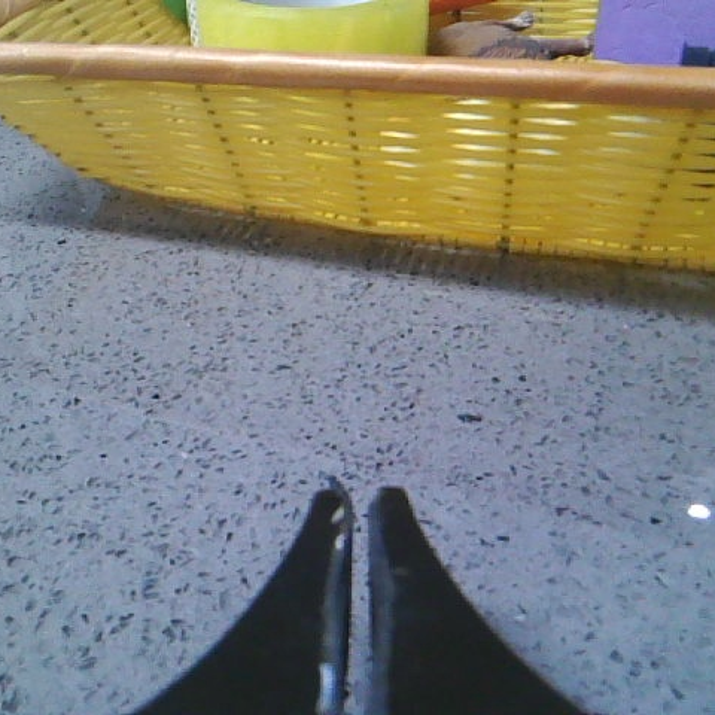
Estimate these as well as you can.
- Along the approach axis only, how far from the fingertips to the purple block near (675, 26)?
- 223 mm.
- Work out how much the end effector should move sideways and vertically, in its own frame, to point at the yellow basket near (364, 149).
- 4 mm right / 48 mm up.
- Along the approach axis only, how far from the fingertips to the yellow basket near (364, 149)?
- 124 mm.
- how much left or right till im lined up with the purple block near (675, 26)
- 133 mm right.
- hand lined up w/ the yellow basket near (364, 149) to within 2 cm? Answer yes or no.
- No.
